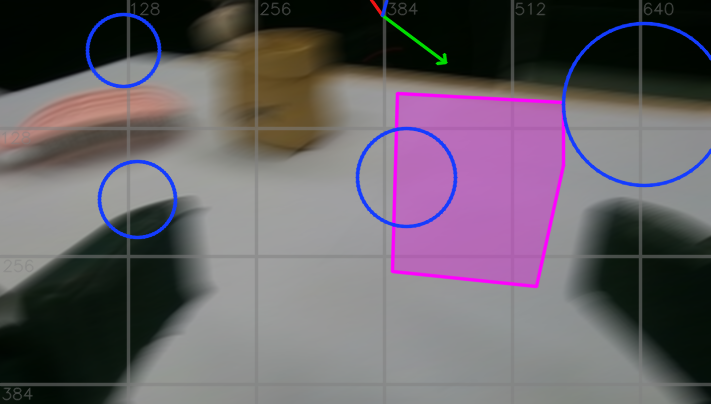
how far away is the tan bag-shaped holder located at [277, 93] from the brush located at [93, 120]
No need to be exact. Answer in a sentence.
Going straight from the brush located at [93, 120] to the tan bag-shaped holder located at [277, 93] covers 15 centimetres.
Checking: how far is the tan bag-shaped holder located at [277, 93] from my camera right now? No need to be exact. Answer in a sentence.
The tan bag-shaped holder located at [277, 93] sits 28 centimetres from the camera.
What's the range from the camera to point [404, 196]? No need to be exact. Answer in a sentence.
The camera is separated from point [404, 196] by 26 centimetres.
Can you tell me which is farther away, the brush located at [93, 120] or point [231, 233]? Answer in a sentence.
Of the brush located at [93, 120] and point [231, 233], the more remote from the camera is the brush located at [93, 120].
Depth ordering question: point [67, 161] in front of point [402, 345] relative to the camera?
Nope
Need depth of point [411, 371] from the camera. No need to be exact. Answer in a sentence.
Along the camera's viewing axis, point [411, 371] is 16 centimetres out.
